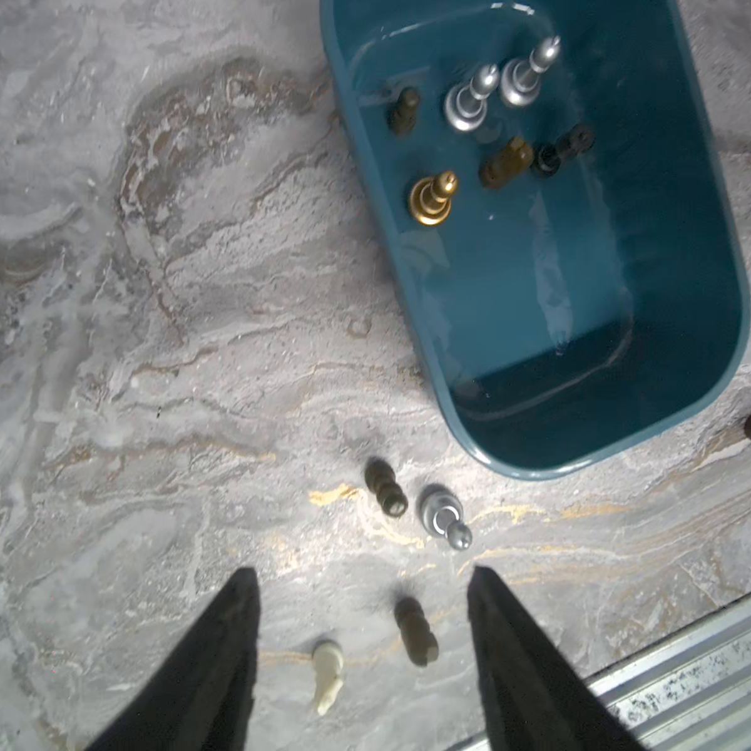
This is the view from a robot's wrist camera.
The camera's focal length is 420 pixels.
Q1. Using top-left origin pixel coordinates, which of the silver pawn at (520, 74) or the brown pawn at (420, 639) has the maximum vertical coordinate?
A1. The brown pawn

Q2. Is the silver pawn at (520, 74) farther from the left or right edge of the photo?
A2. Left

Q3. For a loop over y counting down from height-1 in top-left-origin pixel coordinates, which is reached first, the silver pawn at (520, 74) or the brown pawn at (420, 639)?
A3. The brown pawn

